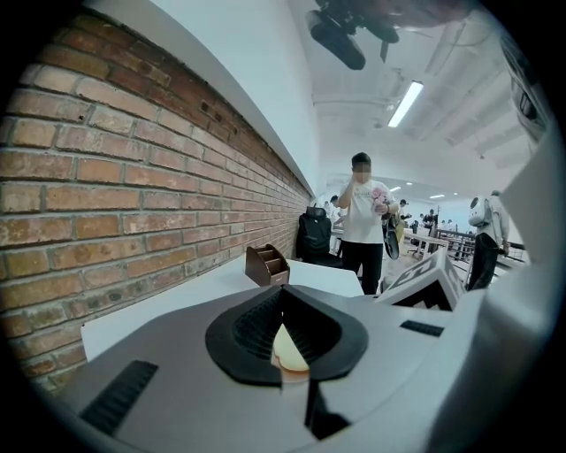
depth of point (276, 114)
A) 37.2 inches B) 22.3 inches C) 62.0 inches
B) 22.3 inches
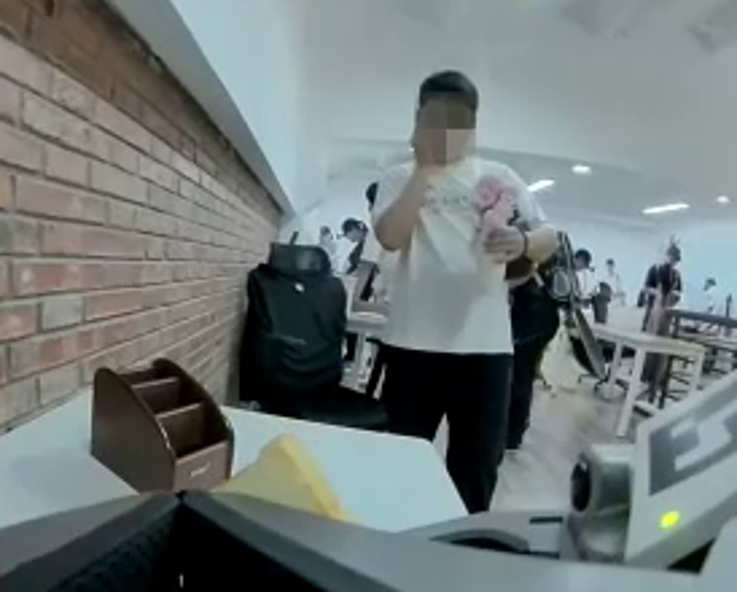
depth of point (337, 111)
A) 132.9 inches B) 59.9 inches C) 89.2 inches
A) 132.9 inches
